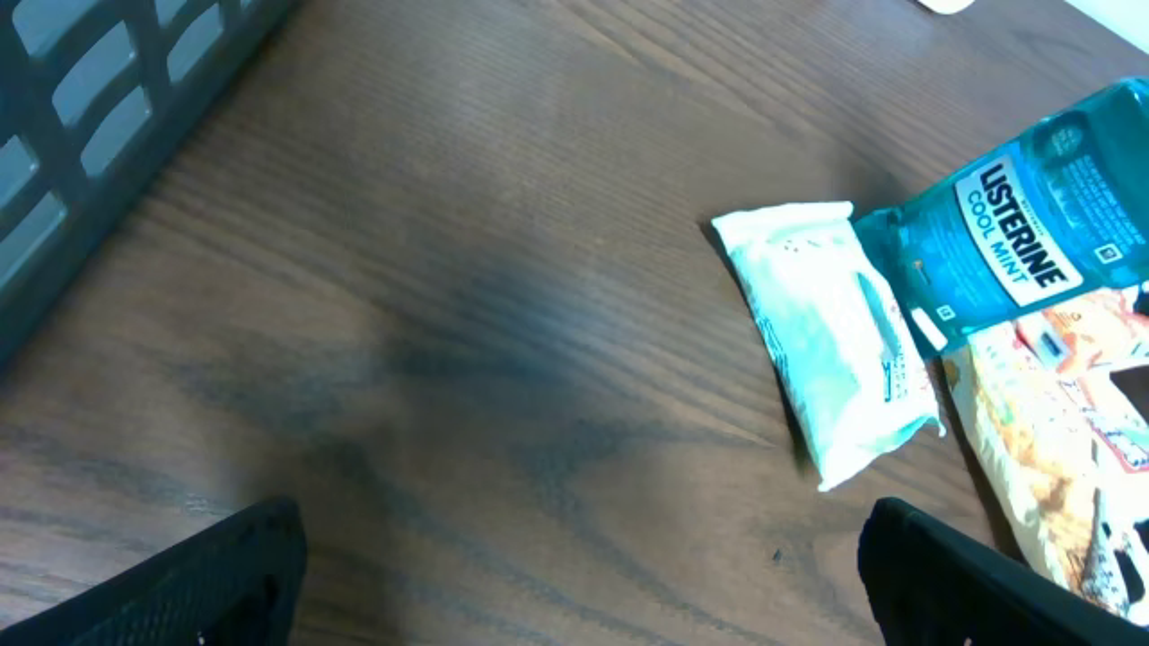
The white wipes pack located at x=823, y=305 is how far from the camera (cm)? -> Around 24.0 centimeters.
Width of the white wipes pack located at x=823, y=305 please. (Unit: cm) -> Something like 5.7 centimeters.
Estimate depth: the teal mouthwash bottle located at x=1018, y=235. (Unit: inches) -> That's 8.8 inches.
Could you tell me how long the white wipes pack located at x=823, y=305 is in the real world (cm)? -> close to 11.5 centimeters
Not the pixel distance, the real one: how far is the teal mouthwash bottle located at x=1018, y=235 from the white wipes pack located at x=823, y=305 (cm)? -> My estimate is 7.7 centimeters.
